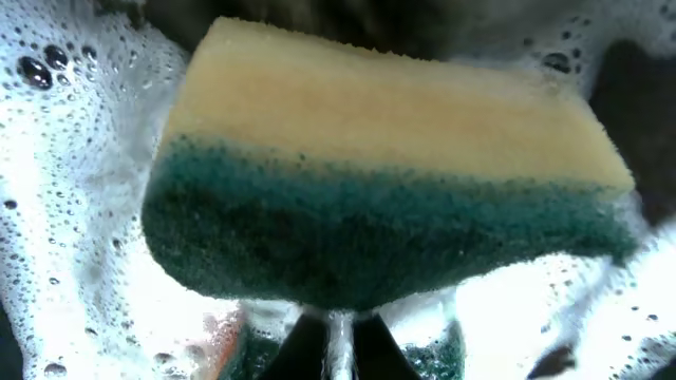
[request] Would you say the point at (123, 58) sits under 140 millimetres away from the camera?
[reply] Yes.
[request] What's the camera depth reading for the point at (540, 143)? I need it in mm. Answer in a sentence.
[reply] The camera sees the point at (540, 143) at a depth of 65 millimetres.
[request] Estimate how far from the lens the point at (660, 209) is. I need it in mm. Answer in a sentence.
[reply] The scene depth at the point at (660, 209) is 80 millimetres.
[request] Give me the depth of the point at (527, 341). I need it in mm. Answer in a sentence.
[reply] From where the picture was taken, the point at (527, 341) is about 104 millimetres away.
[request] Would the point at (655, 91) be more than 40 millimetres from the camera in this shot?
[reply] Yes.
